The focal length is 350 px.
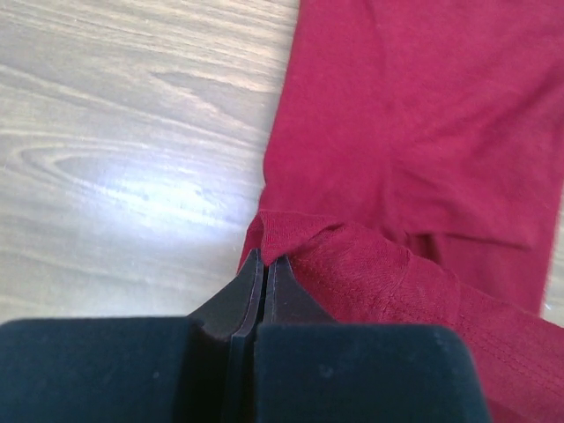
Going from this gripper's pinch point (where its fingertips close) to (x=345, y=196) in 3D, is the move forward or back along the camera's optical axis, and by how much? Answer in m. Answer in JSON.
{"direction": "forward", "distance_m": 0.079}

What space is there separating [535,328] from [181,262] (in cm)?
19.8

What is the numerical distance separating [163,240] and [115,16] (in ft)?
0.524

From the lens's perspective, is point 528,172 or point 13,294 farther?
point 528,172

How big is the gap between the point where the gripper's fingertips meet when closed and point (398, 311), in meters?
0.062

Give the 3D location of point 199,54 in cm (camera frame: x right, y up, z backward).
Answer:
(-6.0, 11.4, -24.2)

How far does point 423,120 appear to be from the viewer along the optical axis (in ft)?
0.793

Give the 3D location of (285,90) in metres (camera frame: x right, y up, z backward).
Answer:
(0.001, 0.085, -0.234)

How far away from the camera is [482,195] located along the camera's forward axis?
241 mm

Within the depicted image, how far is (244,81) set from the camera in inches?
9.58

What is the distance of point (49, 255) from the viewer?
0.743 feet

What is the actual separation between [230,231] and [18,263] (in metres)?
0.140

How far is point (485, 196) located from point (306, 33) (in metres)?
0.169

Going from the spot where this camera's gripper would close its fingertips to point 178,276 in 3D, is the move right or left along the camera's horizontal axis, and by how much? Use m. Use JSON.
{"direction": "left", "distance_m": 0.065}

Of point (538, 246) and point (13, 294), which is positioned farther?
point (538, 246)

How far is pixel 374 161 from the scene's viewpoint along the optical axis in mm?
234

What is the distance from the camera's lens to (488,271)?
241mm

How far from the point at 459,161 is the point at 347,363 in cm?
24.8

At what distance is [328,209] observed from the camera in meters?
0.224

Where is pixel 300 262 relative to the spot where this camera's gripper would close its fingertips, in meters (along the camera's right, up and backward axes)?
(0.014, -0.002, -0.006)

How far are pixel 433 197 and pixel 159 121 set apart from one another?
0.638ft

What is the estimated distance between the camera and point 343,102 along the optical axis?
0.237 m

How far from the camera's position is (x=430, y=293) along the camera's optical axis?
0.498 feet

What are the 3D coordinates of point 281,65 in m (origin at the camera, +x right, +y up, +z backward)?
(-0.002, 0.107, -0.246)
